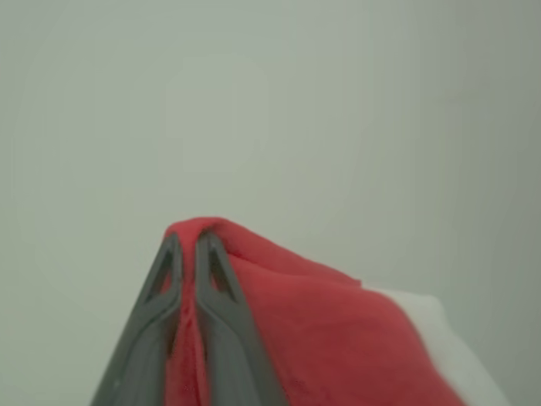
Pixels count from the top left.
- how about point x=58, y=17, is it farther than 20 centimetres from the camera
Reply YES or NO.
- YES
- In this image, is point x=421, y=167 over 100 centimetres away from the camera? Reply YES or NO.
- NO
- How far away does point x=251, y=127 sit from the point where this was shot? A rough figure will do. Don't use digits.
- forty-eight centimetres
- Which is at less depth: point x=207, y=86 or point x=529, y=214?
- point x=207, y=86
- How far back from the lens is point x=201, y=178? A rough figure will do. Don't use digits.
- forty-five centimetres
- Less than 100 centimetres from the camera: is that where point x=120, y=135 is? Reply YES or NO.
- YES
